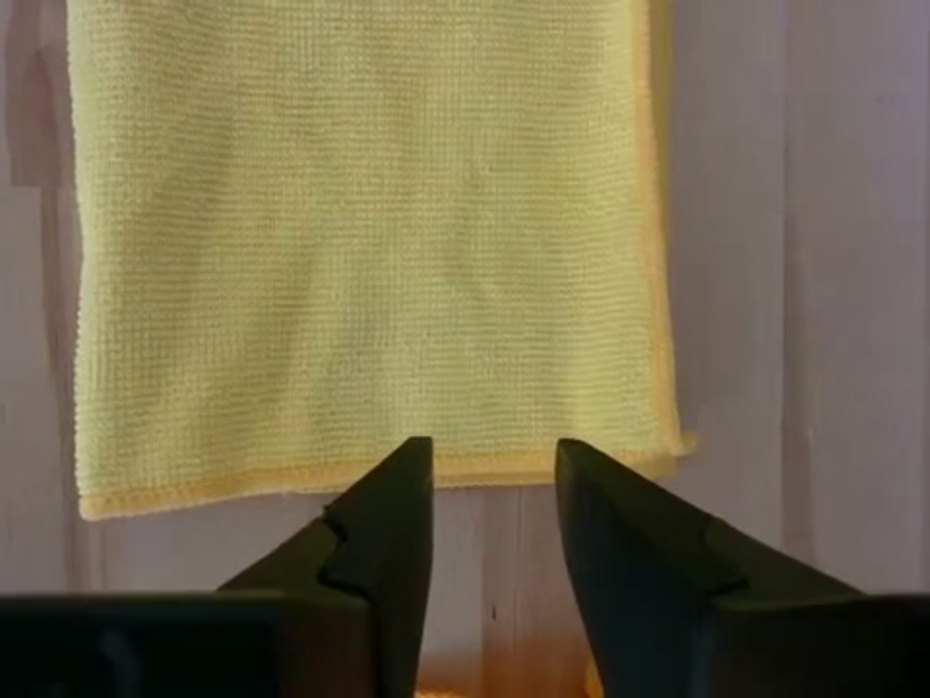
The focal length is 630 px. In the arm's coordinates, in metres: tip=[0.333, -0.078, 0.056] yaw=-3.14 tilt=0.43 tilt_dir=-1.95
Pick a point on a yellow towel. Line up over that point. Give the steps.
Yellow towel: pixel (371, 187)
Where the gripper would land: (447, 439)
Offset right in the picture ≈ -0.019 m
Offset up in the picture ≈ 0.063 m
Picture right, in the arm's axes = (cos(yaw), sin(yaw)) = (cos(-3.14), sin(-3.14)) = (-1.000, -0.002)
Picture up, in the arm's axes = (-sin(yaw), cos(yaw)) = (0.002, -1.000)
Move = offset right · picture right + offset up · picture up = -0.019 · (-1.000, -0.002) + 0.063 · (0.002, -1.000) = (0.019, -0.063) m
Goal = tip + move = (0.333, -0.078) + (0.019, -0.063) = (0.352, -0.141) m
Length of the move = √(0.019² + (-0.063)²) = 0.066 m
Lined up before the move (within 0.02 m)? 0.066 ≥ 0.02, so no
